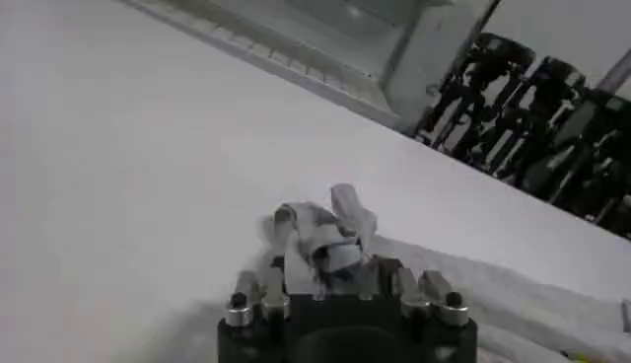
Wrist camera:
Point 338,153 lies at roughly 0.429 meters from the camera.
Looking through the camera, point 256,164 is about 0.319 meters away.
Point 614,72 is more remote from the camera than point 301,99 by 0.993 meters.
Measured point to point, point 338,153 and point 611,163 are 1.431 meters apart.
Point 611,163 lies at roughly 1.285 meters from the camera.
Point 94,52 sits 0.359 meters from the camera.
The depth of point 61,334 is 0.139 meters.
